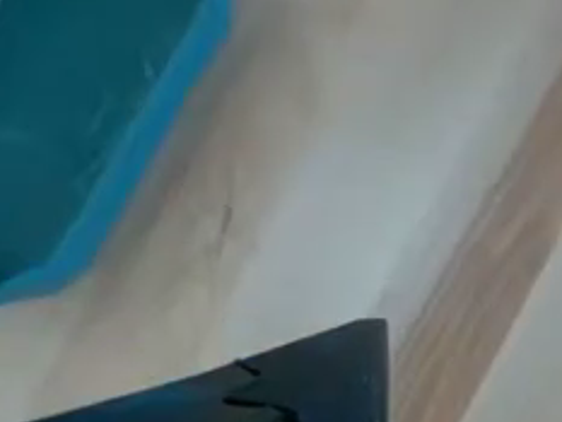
depth to pixel (404, 411):
25.7 centimetres.
pixel (143, 129) depth (from camera):
25.9 centimetres.
line length pixel (541, 201) to pixel (143, 129):
13.3 centimetres.
distance camera to pixel (486, 396):
25.2 centimetres.
sensor-to-pixel (541, 201) distance:
25.7 centimetres.
measured depth of pixel (153, 213):
28.5 centimetres.
